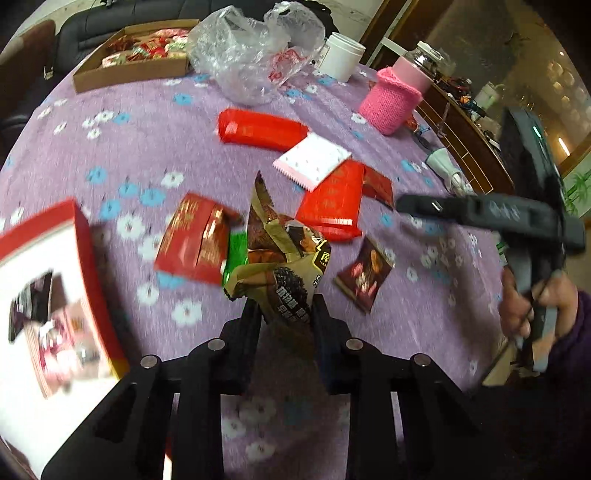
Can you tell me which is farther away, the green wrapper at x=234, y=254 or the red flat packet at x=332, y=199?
The red flat packet

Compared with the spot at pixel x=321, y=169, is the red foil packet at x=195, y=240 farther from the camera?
No

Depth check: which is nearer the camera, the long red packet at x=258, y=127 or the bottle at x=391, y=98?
The long red packet

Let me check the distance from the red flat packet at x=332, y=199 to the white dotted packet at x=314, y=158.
Around 5.6 centimeters

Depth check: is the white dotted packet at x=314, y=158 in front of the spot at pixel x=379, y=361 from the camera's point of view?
No

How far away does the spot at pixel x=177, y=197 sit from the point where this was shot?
Around 17.7 centimeters

